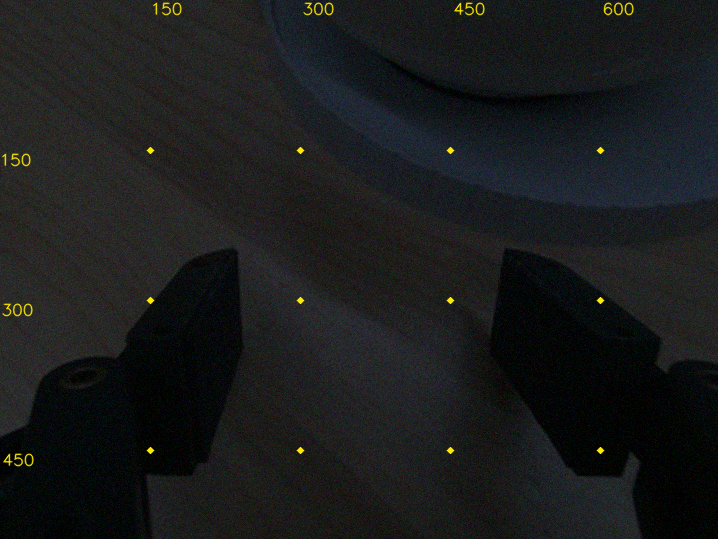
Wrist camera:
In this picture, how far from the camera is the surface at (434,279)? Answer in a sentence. I'd say 11.6 centimetres.
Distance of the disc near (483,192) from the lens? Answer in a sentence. I'd estimate 11.3 centimetres.
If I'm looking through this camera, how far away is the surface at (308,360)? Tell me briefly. 10.5 centimetres or so.
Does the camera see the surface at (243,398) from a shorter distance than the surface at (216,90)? Yep.
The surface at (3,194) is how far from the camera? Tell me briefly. About 12.2 centimetres from the camera.
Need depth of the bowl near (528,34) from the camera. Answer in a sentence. It's roughly 8.3 centimetres from the lens.
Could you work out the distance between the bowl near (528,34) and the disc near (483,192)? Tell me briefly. Somewhere around 3.7 centimetres.
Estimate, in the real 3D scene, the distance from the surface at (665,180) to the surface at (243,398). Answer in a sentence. They're about 10.7 centimetres apart.
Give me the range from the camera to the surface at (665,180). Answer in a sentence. I'd estimate 11.7 centimetres.
